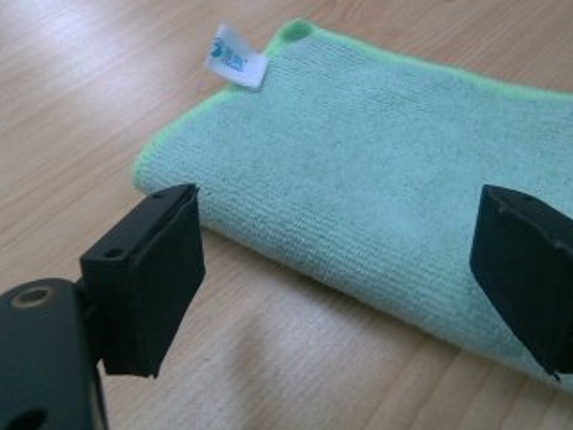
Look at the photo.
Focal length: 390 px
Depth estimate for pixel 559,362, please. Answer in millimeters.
about 72 millimeters
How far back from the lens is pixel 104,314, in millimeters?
about 74 millimeters
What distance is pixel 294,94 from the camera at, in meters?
about 0.179 meters
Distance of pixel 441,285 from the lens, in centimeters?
about 11.0 centimeters
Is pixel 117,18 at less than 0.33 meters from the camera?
yes
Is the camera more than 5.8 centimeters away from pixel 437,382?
yes
